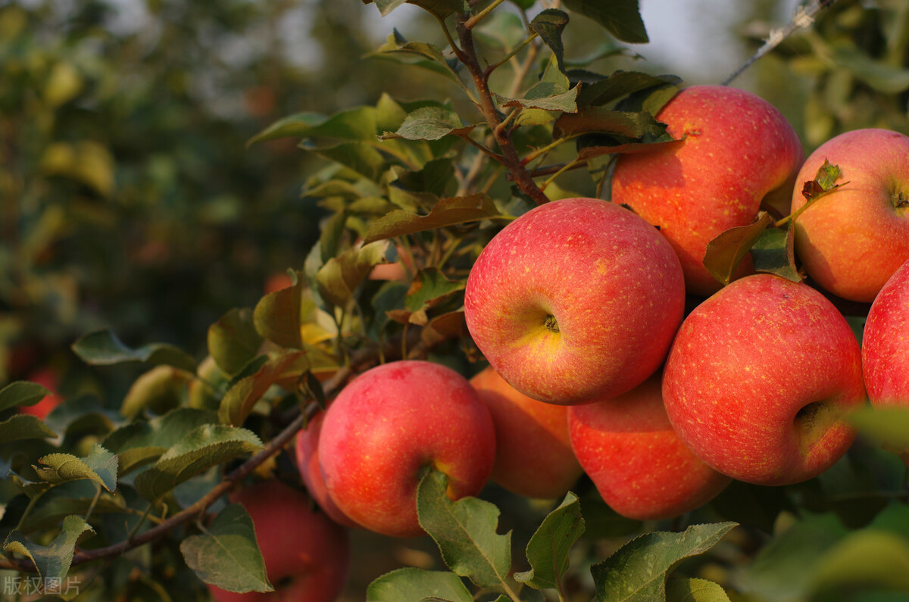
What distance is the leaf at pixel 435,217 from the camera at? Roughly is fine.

Around 39 cm.

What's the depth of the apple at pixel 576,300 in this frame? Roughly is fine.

Estimated at 35 cm.

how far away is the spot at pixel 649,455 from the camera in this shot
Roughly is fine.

The depth is 40 cm.

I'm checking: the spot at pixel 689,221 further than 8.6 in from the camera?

yes

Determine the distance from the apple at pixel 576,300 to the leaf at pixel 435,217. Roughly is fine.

I'd say 8 cm.

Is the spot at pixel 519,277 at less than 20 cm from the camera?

no

